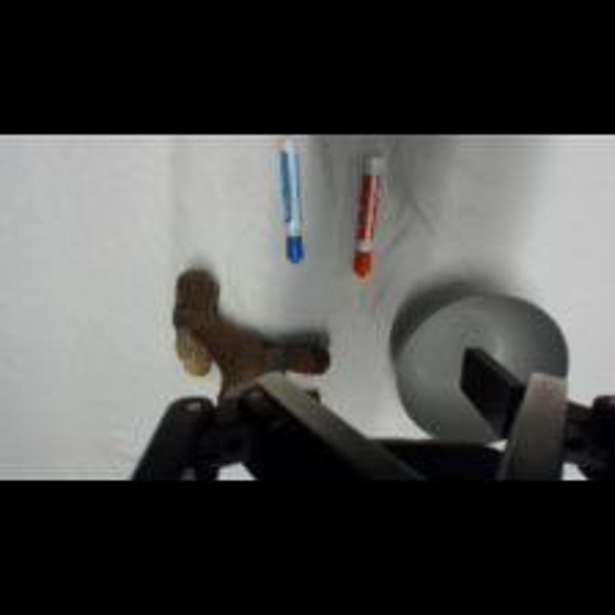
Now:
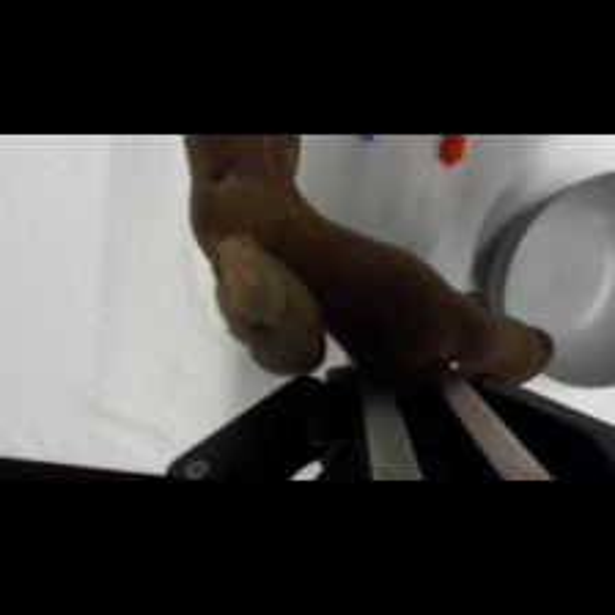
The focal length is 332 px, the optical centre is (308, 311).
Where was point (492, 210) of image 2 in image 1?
[402, 304]
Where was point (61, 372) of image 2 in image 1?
[94, 430]
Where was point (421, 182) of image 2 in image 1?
[343, 287]
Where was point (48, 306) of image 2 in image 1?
[79, 388]
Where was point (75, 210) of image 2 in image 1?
[89, 323]
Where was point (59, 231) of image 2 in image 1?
[80, 338]
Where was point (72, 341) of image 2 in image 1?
[99, 410]
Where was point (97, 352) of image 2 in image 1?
[117, 417]
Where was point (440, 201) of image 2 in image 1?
[360, 300]
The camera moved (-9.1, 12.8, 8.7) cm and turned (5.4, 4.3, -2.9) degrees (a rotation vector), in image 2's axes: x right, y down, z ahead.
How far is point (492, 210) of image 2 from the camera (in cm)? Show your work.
Same point in image 1: (402, 304)
Lens distortion: small
Without the rotation = (402, 304) rotated by (-5.4, -4.3, 2.9) degrees = (375, 339)
Disparity in y = 339 - 210 = 129 px
Pixels from centre = 339 - 311 = 28 px
Depth = (focal length × move down - pixels from centre × move ahead) / disparity = (332 × 12.8 - 28 × 8.7) / 129 = (4249.6 - 243.6) / 129 = 4006 / 129 = 31.1 cm
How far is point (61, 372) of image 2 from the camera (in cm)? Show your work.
Same point in image 1: (94, 430)
Lens distortion: small
Without the rotation = (94, 430) rotated by (-5.4, -4.3, 2.9) degrees = (40, 462)
Disparity in y = 462 - 372 = 90 px
Pixels from centre = 462 - 311 = 151 px
Depth = (focal length × move down - pixels from centre × move ahead) / disparity = (332 × 12.8 - 151 × 8.7) / 90 = (4249.6 - 1313.7) / 90 = 2935.9 / 90 = 32.6 cm
